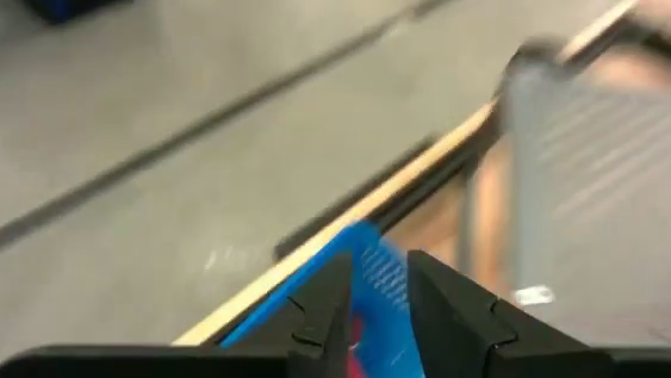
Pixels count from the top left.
Operator: What's the depth to the spot at 26,53 (meters)?
Robot: 1.940 meters
Operator: Camera-to-spot at 597,48 range (meters)?
Robot: 0.497 meters
Operator: nearer the camera? the spot at 613,251 or the spot at 103,100
Robot: the spot at 613,251
Operator: The spot at 492,342 is how far from the camera (meters)?
Robot: 0.059 meters
Operator: The spot at 372,251 — depth (meters)?
Robot: 0.300 meters
Operator: From this vantage point, how far off is the spot at 330,184 (meters)?
Robot: 1.435 meters
Operator: Distance between the spot at 597,48 and the spot at 26,53 please
[meters]
Robot: 2.405 meters
